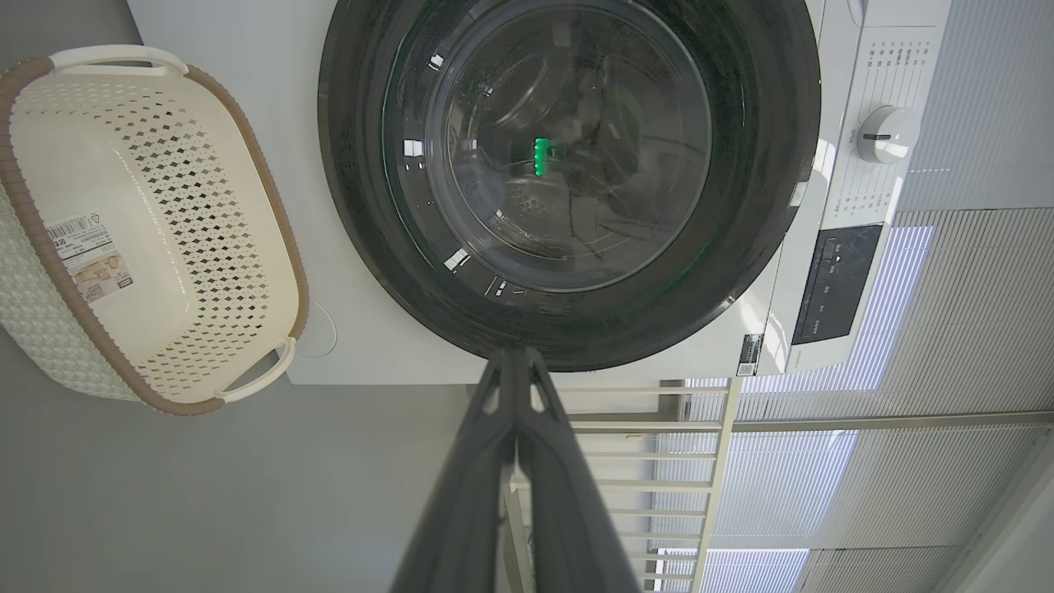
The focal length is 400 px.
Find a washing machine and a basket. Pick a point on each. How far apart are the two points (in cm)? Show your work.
Washing machine: at (590, 175), depth ≈ 43.4 cm
Basket: at (144, 225), depth ≈ 40.4 cm
Difference across the image ≈ 47.4 cm
Depth difference = 43.4 - 40.4 = 3.0 cm
Distance = √(difference across the image² + depth difference²) = √(47.4² + 3.0²) = 47.5 cm
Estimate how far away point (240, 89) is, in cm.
39.5
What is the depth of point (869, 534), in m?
1.647
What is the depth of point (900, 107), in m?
0.342
